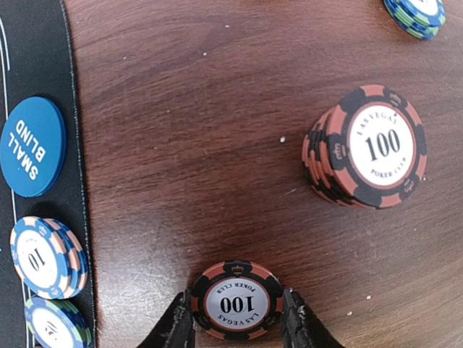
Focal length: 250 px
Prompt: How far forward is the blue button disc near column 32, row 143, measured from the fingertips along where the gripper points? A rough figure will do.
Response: 2 cm

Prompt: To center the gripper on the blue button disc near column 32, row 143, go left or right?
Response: Left

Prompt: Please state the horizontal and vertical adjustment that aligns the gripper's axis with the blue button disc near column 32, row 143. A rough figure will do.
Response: 10 cm left; 6 cm up

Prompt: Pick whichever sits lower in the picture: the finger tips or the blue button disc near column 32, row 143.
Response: The finger tips

